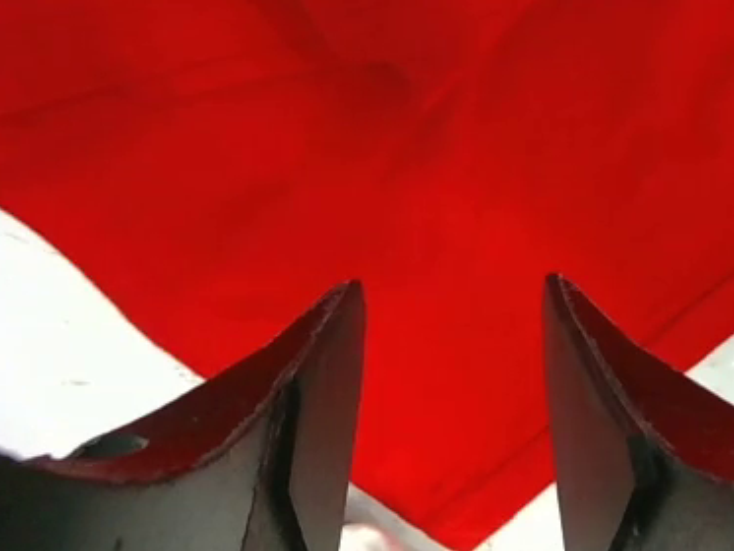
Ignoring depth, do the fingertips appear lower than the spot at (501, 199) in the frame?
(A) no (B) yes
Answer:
(B)
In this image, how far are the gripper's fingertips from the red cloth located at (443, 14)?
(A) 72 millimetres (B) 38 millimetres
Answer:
(A)
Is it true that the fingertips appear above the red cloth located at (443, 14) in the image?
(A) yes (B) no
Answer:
(B)
